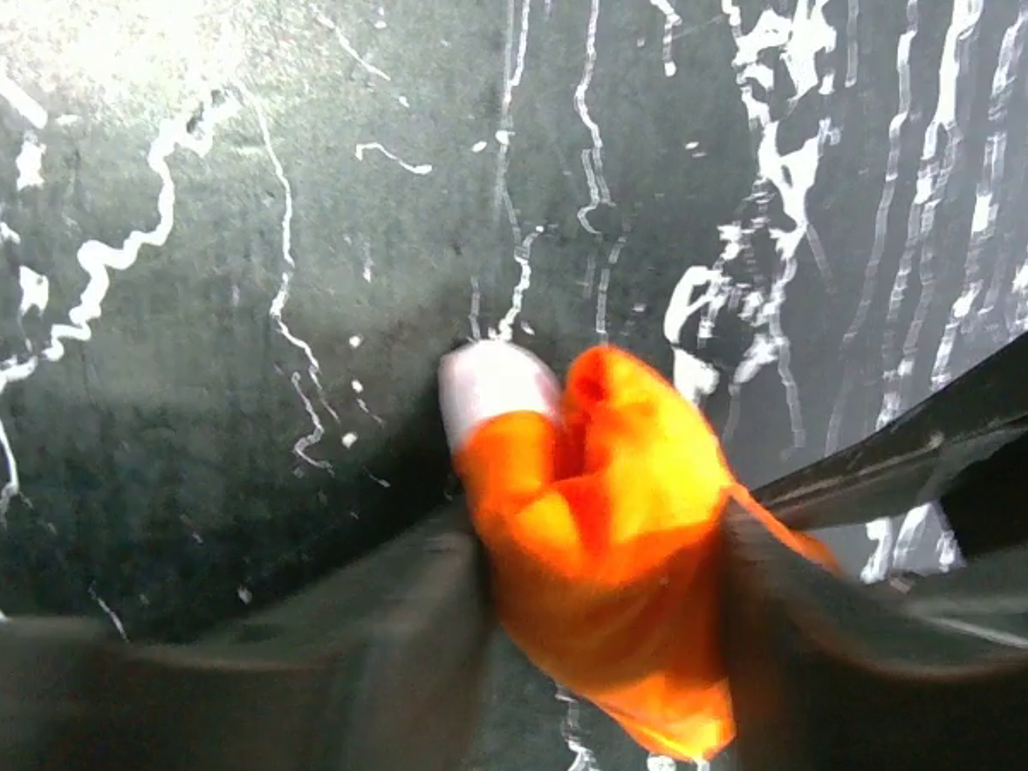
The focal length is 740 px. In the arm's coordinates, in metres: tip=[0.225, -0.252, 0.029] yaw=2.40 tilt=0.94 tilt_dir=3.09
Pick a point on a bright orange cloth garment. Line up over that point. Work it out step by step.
Bright orange cloth garment: at (600, 484)
Spot straight below the gripper: (541, 473)
Gap right in the picture ≈ -0.022 m, after correcting for the viewing angle (in raw pixels, the point is right of the landing spot)
Gap up in the picture ≈ 0.018 m
Picture right, in the arm's axes = (cos(yaw), sin(yaw)) = (cos(2.40), sin(2.40)) = (-0.737, 0.675)
Picture up, in the arm's axes = (-sin(yaw), cos(yaw)) = (-0.675, -0.737)
Move = gap right × picture right + gap up × picture up = -0.022 × (-0.737, 0.675) + 0.018 × (-0.675, -0.737) = (0.004, -0.028) m
Goal = tip + move = (0.225, -0.252) + (0.004, -0.028) = (0.229, -0.280) m
Distance to move = √(0.004² + (-0.028)²) = 0.028 m
Lined up already (within 0.02 m)? 0.028 ≥ 0.02, so no
